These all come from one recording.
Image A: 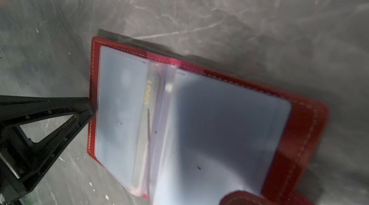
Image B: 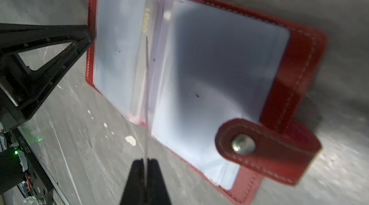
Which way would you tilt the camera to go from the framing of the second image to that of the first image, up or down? up
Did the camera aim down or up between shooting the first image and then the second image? down
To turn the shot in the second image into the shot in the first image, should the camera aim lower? no
